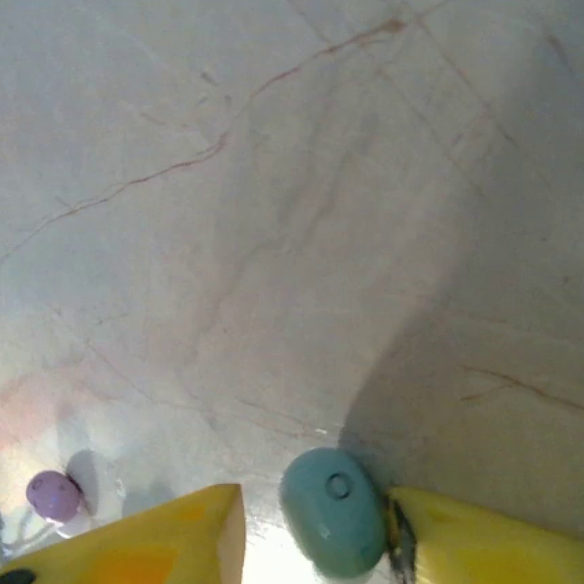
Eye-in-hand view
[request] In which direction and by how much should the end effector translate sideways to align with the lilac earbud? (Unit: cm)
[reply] 9.4 centimeters to the left
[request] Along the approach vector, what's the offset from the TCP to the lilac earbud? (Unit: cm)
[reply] 7.6 centimeters
